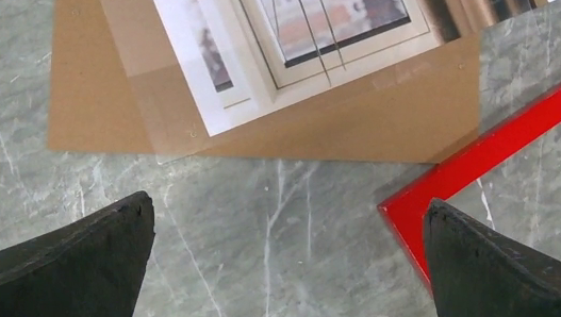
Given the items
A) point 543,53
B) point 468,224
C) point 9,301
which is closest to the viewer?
point 9,301

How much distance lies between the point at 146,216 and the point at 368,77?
228mm

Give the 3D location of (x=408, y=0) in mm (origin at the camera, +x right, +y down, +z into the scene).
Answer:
(95, -118, 335)

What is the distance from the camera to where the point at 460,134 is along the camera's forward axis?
0.338 meters

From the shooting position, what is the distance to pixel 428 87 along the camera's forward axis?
336 millimetres

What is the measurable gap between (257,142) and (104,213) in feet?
0.669

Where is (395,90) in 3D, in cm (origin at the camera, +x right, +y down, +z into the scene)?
(8.5, -5.0, 33.3)

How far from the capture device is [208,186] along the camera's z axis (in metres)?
0.323

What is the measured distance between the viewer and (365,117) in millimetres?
331

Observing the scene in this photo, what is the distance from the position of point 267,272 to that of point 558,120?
23.8 centimetres

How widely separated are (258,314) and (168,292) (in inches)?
2.50

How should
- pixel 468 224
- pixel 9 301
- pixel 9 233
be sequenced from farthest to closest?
pixel 9 233, pixel 468 224, pixel 9 301

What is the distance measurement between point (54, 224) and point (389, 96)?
9.73 inches

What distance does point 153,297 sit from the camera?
0.319 m

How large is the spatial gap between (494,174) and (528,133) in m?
0.041

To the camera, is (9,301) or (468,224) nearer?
(9,301)

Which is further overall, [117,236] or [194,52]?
[194,52]

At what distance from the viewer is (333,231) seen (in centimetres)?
33.1

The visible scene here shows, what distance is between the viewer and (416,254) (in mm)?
311

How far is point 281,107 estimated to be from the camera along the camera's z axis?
32.5 cm

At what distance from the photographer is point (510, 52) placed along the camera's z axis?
34.7 centimetres

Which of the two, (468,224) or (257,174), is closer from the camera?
(468,224)

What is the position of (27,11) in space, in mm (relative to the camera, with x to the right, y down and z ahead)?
(-169, -99, 314)
